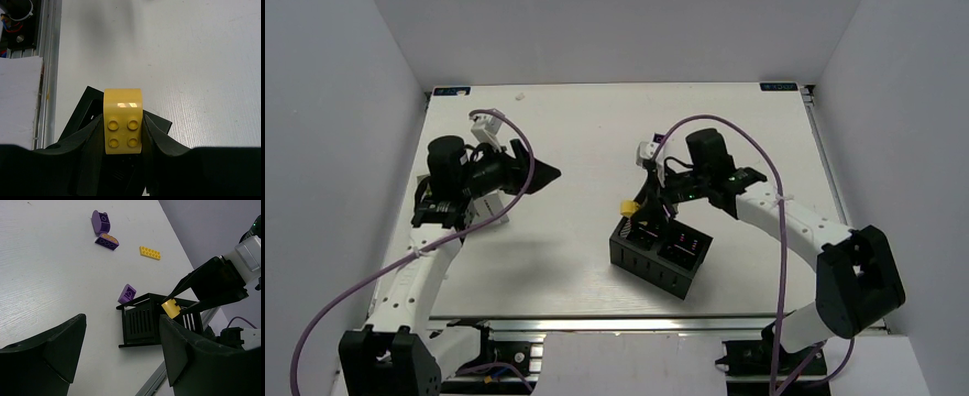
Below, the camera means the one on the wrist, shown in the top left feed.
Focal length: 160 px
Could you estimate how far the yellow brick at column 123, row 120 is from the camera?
about 0.129 m

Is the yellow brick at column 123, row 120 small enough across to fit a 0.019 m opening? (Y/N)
N

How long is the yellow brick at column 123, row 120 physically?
about 0.055 m

